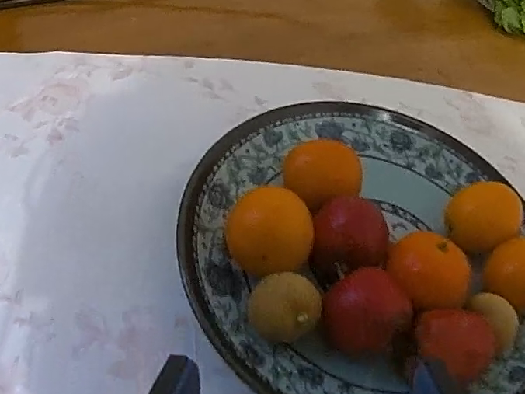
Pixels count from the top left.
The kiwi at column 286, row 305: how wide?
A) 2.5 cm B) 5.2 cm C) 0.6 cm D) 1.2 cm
A
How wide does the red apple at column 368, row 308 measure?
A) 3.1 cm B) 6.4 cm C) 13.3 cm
A
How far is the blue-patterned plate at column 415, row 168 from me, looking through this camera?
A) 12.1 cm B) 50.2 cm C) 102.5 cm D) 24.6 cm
D
